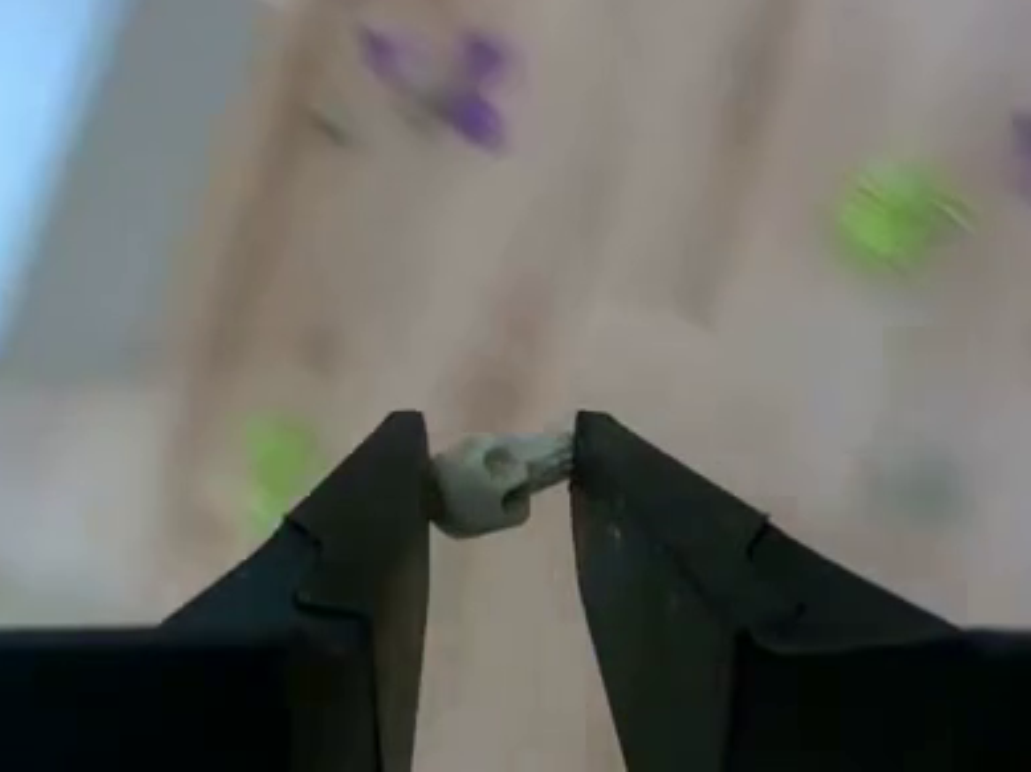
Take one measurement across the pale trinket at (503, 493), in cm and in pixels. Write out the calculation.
Actual size ≈ 1.2 cm
Edges: (500, 436), (505, 529)
Size in the image = √((505 - 500)² + (529 - 436)²) = 93 px
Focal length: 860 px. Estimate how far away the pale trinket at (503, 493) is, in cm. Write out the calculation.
Distance = focal length · actual size / size in the image = 860 · 1.2 / 93 = 11.1 cm
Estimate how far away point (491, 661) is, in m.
0.267
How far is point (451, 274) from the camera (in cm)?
29.8
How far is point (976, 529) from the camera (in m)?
0.232
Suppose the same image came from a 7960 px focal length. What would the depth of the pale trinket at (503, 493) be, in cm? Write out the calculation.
Distance = focal length · actual size / size in the image = 7960 · 1.2 / 93 = 102.7 cm
